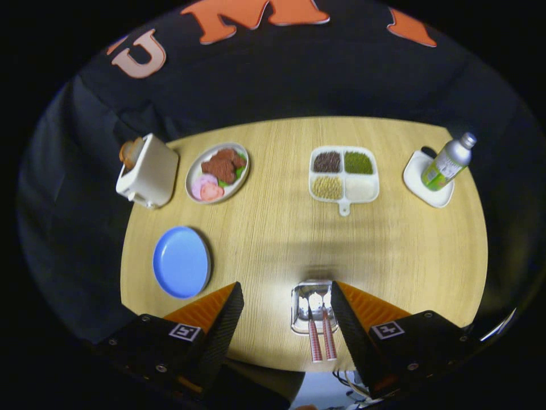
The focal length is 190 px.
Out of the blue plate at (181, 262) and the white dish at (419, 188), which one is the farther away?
the blue plate
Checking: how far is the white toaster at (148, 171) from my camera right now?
around 436 millimetres
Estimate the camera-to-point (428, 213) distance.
around 302 millimetres
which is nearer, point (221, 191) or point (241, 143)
point (221, 191)
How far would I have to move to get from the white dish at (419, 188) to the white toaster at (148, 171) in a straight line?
around 696 millimetres
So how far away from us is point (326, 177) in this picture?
around 400 millimetres
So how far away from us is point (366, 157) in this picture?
around 398 millimetres
